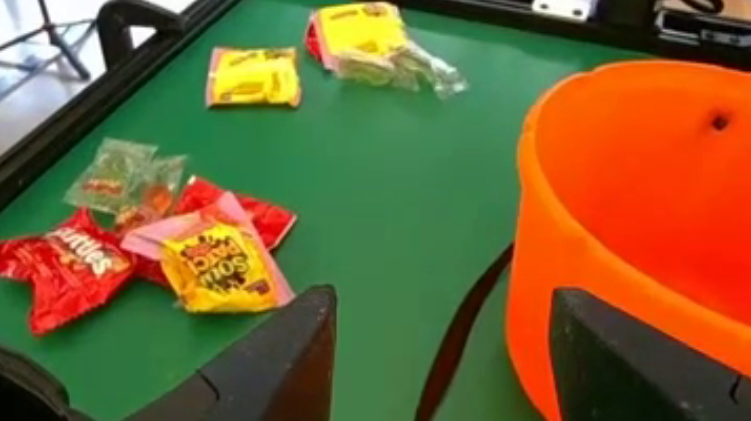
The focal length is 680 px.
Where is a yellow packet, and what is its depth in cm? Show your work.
Location: (251, 78)
Edge pixels: (209, 77), (297, 77)
Apparent size = 297 - 209 = 88 px
Real size ≈ 7.1 cm
Distance = focal length · real size / apparent size = 680 · 7.1 / 88 = 54.9 cm
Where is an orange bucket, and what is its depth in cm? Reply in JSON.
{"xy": [741, 209], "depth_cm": 35.3}
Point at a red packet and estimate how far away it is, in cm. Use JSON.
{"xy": [72, 262], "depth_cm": 38.0}
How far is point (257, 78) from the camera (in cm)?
54.2
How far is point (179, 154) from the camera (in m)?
0.482
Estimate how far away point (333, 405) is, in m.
0.336
